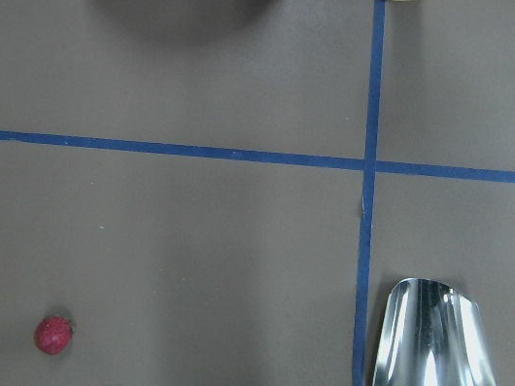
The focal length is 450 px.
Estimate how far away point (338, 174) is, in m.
0.404
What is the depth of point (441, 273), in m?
0.384
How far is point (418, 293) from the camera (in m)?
0.375
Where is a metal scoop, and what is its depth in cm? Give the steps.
Pixel: (431, 342)
Edges: (382, 332), (482, 332)
Span in pixels = 482 - 382 = 100 px
Actual span ~ 8.0 cm
Distance from the camera = focal length * actual span / span in pixels = 450 * 8.0 / 100 = 36.0 cm
